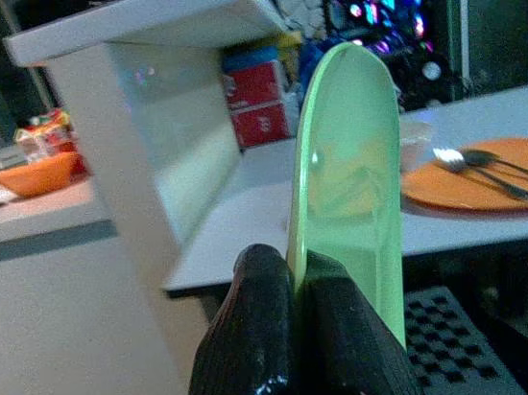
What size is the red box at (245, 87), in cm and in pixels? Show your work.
Real size ≈ 14.8 cm
Edge pixels: (226, 92), (282, 78)
Apparent size = √((282 − 226)² + (92 − 78)²) = 58 px
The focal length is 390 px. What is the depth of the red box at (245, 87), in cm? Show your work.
Distance from the camera = focal length × real size ÷ apparent size = 390 × 14.8 ÷ 58 = 99.5 cm
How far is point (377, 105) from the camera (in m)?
0.178
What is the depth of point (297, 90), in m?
1.064
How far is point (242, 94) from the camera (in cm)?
101.7
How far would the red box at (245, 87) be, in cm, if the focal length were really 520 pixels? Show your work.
Distance from the camera = focal length × real size ÷ apparent size = 520 × 14.8 ÷ 58 = 132.7 cm
